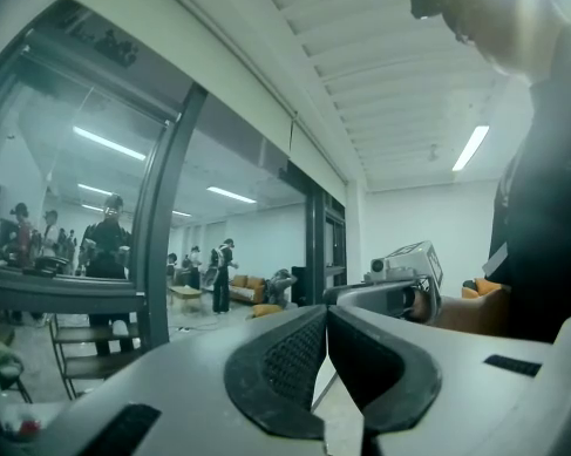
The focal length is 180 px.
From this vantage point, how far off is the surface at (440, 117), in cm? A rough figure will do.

141 cm

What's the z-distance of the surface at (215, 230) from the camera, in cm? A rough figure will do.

150 cm

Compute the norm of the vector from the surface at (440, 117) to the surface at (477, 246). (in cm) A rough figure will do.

265 cm

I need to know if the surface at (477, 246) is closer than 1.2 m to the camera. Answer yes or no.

no

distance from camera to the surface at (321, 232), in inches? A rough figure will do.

83 in

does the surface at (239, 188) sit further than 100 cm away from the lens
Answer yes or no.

yes

